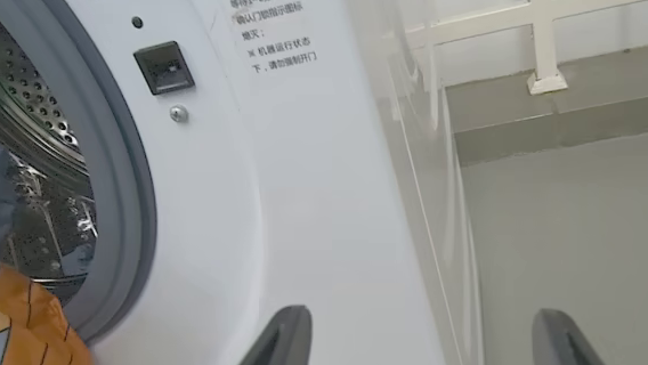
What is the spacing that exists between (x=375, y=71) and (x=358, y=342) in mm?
158

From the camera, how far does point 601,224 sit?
2.467 ft

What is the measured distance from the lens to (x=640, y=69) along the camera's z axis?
3.254 ft

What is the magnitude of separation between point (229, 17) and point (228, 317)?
188 millimetres

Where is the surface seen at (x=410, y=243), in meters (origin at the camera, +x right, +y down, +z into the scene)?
(0.045, 0.032, 0.283)

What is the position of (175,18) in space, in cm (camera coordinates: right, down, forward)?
(-6.4, -7.2, 26.5)

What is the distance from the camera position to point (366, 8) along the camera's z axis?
0.257 m

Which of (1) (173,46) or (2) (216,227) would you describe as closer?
(1) (173,46)

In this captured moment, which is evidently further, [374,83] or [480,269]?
[480,269]

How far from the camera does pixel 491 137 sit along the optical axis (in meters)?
0.981

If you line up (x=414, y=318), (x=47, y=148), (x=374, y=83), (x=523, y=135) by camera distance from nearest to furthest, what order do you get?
(x=374, y=83), (x=414, y=318), (x=47, y=148), (x=523, y=135)

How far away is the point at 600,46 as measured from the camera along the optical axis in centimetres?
106.7

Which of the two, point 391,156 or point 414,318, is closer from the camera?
point 391,156

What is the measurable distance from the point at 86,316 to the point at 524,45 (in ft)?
3.096

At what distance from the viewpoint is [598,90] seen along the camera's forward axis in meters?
0.962

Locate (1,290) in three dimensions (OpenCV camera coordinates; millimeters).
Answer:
(-186, 64, 345)

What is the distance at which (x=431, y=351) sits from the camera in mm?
316

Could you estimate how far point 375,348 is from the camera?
1.057 feet

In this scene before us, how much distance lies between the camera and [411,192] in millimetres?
295

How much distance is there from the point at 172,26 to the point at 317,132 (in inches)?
3.15

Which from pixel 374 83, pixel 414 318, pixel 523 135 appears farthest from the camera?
pixel 523 135

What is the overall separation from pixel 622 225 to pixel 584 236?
0.056 meters

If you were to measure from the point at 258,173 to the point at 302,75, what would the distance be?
5.6 centimetres
